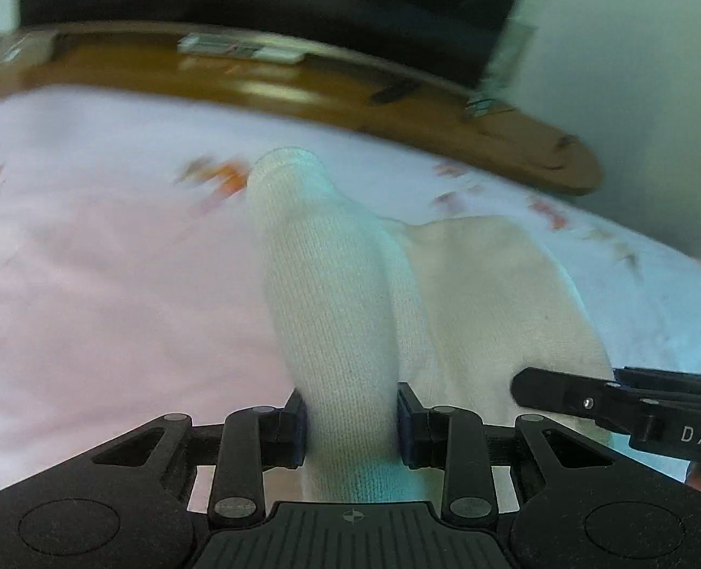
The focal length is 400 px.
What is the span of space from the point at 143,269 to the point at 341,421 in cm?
19.0

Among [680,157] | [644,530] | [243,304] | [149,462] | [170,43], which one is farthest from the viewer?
[680,157]

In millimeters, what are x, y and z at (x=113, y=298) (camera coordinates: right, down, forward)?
(-152, 8, 225)

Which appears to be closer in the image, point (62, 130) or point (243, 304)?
point (243, 304)

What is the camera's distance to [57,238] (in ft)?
0.775

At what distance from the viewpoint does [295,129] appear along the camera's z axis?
42.7cm

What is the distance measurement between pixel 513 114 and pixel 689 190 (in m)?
0.929

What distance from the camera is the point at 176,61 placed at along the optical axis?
0.722 m

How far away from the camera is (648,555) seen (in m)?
0.038

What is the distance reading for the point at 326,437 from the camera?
125 mm

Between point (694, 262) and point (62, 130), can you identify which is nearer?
point (62, 130)

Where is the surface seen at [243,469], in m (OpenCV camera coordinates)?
(-0.022, 0.038, 0.074)

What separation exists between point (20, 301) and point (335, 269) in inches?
8.54

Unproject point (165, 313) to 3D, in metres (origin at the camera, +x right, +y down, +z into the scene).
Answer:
(-0.115, 0.017, 0.231)

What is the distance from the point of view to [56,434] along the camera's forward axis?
163 mm

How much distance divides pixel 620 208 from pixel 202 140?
151.5 centimetres

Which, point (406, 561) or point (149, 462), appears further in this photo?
point (149, 462)

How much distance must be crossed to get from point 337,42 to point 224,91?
0.260 metres

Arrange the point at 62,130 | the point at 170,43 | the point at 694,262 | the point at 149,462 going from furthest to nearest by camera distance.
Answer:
the point at 170,43 > the point at 694,262 > the point at 62,130 > the point at 149,462

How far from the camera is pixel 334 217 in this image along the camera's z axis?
0.532 ft

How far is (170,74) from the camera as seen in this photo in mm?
672

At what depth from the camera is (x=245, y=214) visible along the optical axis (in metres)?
0.308

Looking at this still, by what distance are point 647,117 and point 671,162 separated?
0.250 meters
